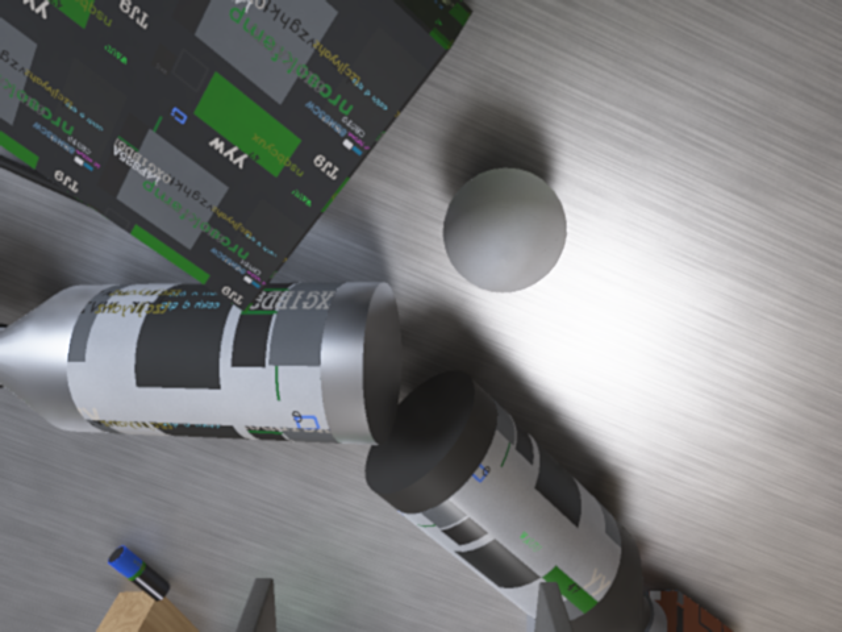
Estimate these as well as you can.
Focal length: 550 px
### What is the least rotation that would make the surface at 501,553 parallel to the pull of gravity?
80°.

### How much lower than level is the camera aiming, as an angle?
54°.

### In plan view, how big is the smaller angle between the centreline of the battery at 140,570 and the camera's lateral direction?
63°.

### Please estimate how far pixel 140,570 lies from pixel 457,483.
30.9 cm.

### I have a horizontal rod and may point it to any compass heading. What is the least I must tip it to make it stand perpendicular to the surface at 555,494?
16°.

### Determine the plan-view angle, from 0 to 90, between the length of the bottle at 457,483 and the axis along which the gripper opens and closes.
46°.

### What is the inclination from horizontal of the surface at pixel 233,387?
22°.

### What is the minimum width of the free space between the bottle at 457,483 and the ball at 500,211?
4.8 cm.

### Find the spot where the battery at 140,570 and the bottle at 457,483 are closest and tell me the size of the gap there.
25.3 cm.

